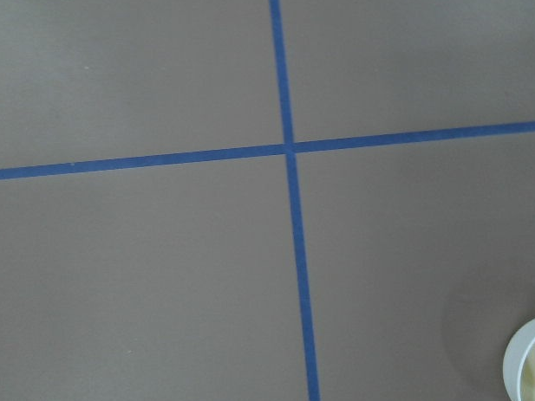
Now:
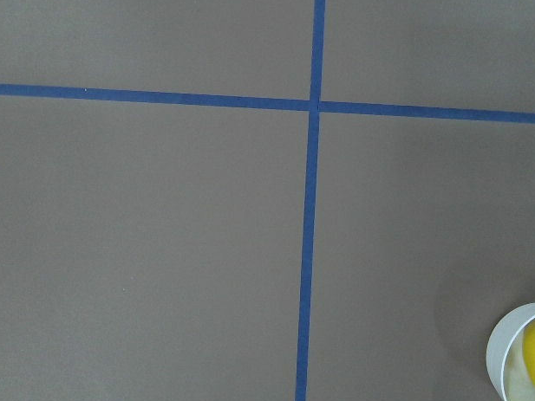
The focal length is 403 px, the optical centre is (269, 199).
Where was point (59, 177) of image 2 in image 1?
[56, 251]
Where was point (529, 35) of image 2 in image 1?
[490, 49]
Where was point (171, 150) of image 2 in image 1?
[158, 210]
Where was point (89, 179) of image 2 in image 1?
[84, 249]
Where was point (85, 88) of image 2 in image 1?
[72, 163]
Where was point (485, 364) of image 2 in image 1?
[503, 384]
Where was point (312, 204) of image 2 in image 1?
[301, 244]
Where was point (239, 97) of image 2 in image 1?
[217, 150]
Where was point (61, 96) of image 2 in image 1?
[50, 174]
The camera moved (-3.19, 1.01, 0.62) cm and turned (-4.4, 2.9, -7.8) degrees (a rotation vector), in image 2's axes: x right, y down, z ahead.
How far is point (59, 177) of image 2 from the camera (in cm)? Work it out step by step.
Same point in image 1: (56, 251)
Lens distortion: small
Without the rotation = (56, 251) rotated by (4.4, -2.9, 7.8) degrees = (27, 189)
Parallax in x = 27 − 59 = -32 px
Pixels from centre = 27 − 269 = -242 px
Depth = (focal length × move right − pixels from centre × move ahead) / parallax = (403 × (-3.19) − (-242) × 0.62) / (-32) = (-1285.57 − (-150.04)) / (-32) = -1135.53 / (-32) = 35.5 cm
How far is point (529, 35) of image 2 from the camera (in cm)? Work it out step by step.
Same point in image 1: (490, 49)
Lens distortion: small
Without the rotation = (490, 49) rotated by (4.4, -2.9, 7.8) degrees = (490, 48)
Parallax in x = 490 − 529 = -39 px
Pixels from centre = 490 − 269 = 221 px
Depth = (focal length × move right − pixels from centre × move ahead) / parallax = (403 × (-3.19) − 221 × 0.62) / (-39) = (-1285.57 − 137.02) / (-39) = -1422.59 / (-39) = 36.5 cm
